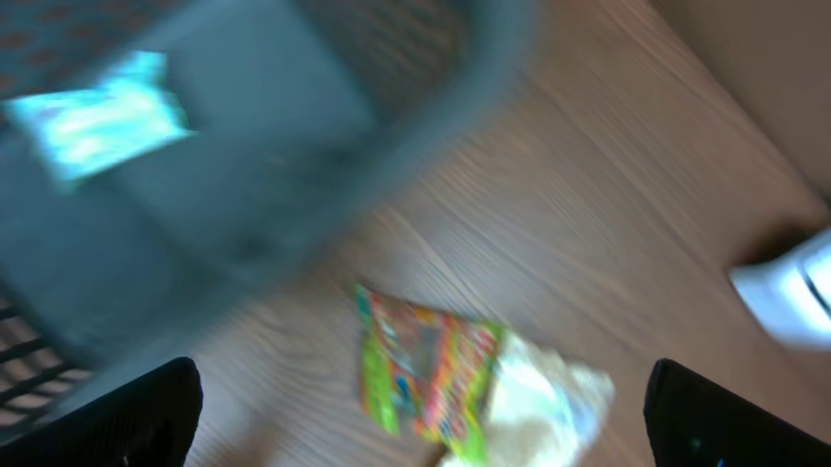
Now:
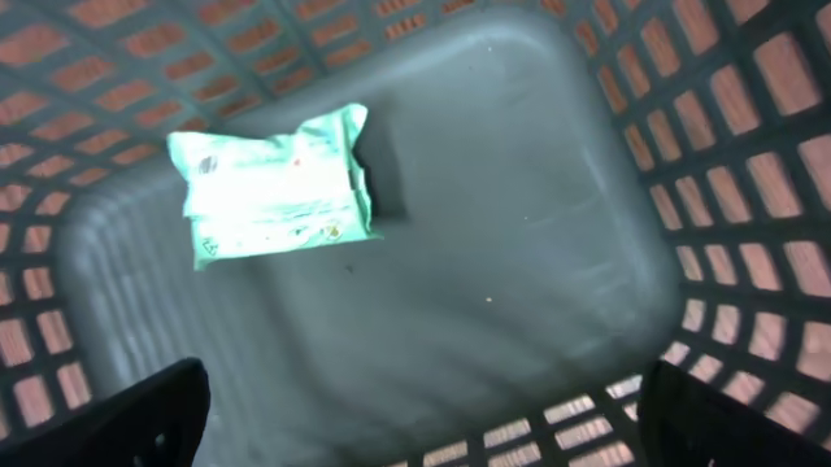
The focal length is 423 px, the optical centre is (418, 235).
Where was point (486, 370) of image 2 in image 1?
[290, 203]
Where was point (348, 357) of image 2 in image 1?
[195, 224]
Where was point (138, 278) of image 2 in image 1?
[9, 218]
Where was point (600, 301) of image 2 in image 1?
[348, 140]
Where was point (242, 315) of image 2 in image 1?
[106, 221]
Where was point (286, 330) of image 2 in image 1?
[144, 220]
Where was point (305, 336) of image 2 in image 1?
[160, 220]
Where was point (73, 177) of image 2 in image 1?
out of view
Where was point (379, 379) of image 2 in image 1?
[221, 232]
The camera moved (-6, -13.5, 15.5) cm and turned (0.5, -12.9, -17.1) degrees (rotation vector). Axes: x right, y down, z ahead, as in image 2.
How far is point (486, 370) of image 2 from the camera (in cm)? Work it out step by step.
Same point in image 1: (290, 203)
Lens distortion: small
Corrected for the turn = (290, 203) rotated by (-0.5, 12.9, 17.1) degrees = (401, 187)
Shift in y = 187 - 370 = -183 px
Pixels from centre = 187 - 235 = -48 px
Depth = (focal length × move down - pixels from centre × move ahead) / shift = (423 × (-13.5) - (-48) × 15.5) / (-183) = (-5710.5 - (-744)) / (-183) = -4966.5 / (-183) = 27.1 cm
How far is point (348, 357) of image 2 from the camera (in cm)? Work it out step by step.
Same point in image 1: (195, 224)
Lens distortion: small
Corrected for the turn = (195, 224) rotated by (-0.5, 12.9, 17.1) degrees = (315, 182)
Shift in y = 182 - 357 = -175 px
Pixels from centre = 182 - 235 = -53 px
Depth = (focal length × move down - pixels from centre × move ahead) / shift = (423 × (-13.5) - (-53) × 15.5) / (-175) = (-5710.5 - (-821.5)) / (-175) = -4889 / (-175) = 27.9 cm
